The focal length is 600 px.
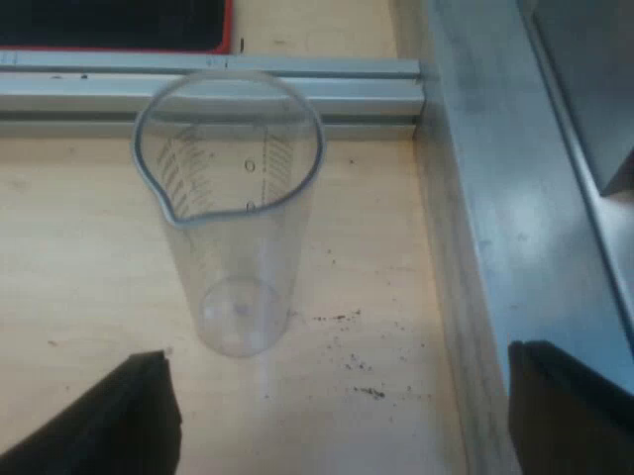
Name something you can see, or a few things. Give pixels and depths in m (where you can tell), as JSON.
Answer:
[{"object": "silver aluminium rail", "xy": [362, 89], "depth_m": 0.298}, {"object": "pouring lip", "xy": [174, 216]}, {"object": "grey metal beam", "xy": [496, 228], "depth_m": 0.236}, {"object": "pale wooden table", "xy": [79, 288], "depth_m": 0.261}]

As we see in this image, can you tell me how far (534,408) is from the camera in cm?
10.6

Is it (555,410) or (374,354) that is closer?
(555,410)

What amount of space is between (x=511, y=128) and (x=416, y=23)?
8.9 cm

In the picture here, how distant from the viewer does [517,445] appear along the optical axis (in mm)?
117

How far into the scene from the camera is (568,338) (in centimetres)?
21.5

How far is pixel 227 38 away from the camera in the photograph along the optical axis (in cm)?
32.6

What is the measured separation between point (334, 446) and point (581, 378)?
0.518 ft

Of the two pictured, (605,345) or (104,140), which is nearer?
(605,345)

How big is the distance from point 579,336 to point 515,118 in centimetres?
10.4

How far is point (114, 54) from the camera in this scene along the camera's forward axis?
295 mm

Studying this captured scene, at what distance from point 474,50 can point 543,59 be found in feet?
0.111

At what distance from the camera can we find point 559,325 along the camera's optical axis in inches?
8.56

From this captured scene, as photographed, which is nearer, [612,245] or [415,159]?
[612,245]

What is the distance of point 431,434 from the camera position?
24.4 cm

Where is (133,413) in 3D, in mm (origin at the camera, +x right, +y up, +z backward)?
(-31, -26, -99)

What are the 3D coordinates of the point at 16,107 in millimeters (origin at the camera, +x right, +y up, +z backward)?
(-143, 68, -281)

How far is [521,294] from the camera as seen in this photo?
0.729 ft
